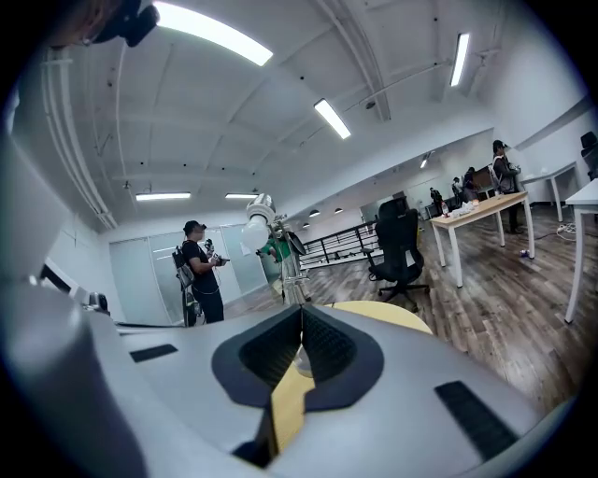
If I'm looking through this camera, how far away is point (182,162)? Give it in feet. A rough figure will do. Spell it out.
Nine feet

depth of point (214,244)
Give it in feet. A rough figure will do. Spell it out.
Thirteen feet

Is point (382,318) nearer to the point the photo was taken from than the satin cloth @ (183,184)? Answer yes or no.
No satin cloth visible

